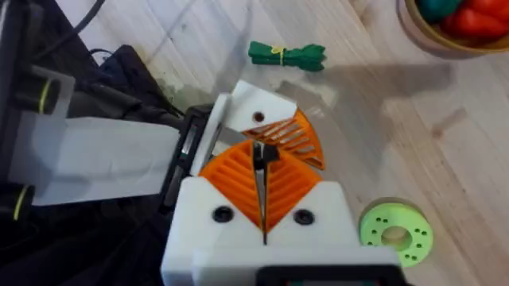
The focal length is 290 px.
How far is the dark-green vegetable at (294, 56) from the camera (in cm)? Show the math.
Actual size ≈ 9.9 cm
Endpoints: (248, 55), (325, 58)
Size in pixels = √((325 − 248)² + (58 − 55)²) = 77 px
Distance = focal length × actual size / size in pixels = 290 × 9.9 / 77 = 37.3 cm
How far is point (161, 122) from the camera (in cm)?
24.8
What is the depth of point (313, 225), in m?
0.132
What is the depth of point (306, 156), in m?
0.243
